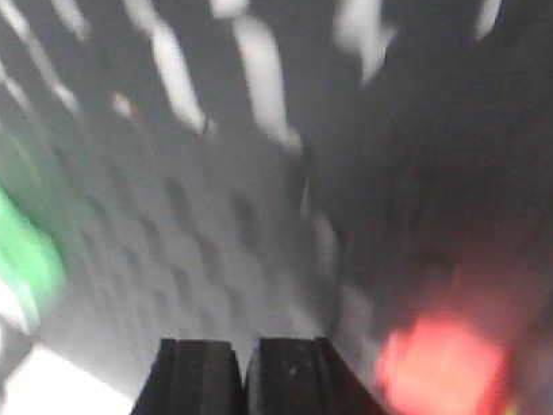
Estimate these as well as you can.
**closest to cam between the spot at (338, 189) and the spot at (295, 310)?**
The spot at (338, 189) is closest.

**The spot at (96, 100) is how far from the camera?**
11.3 cm from the camera.

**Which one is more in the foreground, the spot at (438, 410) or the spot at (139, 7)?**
That would be the spot at (139, 7).

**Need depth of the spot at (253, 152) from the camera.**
About 9.5 cm.

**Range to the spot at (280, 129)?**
Somewhere near 8.7 cm.

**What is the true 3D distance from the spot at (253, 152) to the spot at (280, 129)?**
Roughly 0.9 cm in a straight line.

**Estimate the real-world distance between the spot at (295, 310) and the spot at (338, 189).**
Close to 4.2 cm.

